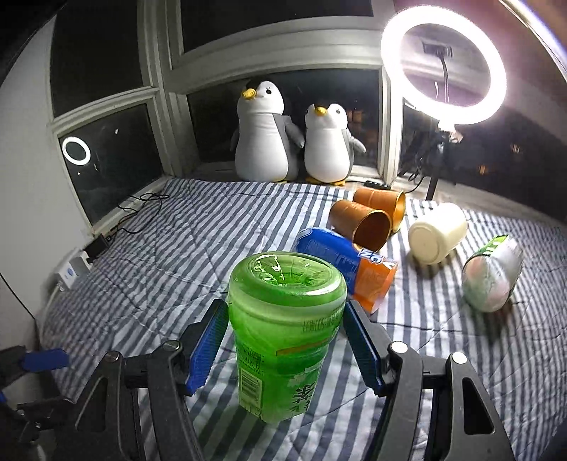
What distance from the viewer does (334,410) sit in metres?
0.163

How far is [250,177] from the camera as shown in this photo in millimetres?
569

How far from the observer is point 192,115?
0.671m

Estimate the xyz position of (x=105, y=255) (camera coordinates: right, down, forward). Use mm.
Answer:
(-439, 24, 399)

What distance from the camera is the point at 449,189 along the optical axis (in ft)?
1.597

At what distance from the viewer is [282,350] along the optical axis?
4.01 inches

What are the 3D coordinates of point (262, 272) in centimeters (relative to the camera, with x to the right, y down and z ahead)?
(-1.3, 1.5, 12.3)

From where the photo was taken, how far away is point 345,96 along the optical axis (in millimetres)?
481

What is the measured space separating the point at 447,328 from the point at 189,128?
0.931m

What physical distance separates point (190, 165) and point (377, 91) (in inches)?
28.17

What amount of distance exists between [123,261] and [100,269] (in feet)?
0.250

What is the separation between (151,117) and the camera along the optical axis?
0.598 metres

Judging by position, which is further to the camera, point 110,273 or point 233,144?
point 233,144

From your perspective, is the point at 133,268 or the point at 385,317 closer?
the point at 385,317

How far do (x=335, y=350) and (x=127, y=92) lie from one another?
2.884ft

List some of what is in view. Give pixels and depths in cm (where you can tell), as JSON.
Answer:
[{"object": "translucent green cup", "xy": [284, 340], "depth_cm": 9.9}, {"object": "blue-and-orange cup", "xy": [347, 266], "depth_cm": 23.6}, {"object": "white cup", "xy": [436, 238], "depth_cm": 25.5}, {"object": "striped bedspread", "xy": [170, 255], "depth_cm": 37.1}, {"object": "ring light", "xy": [443, 64]}, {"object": "clear green-banded cup", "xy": [493, 273]}]

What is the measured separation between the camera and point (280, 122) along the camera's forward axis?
49.2 cm

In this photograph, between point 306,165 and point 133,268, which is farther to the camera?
point 306,165
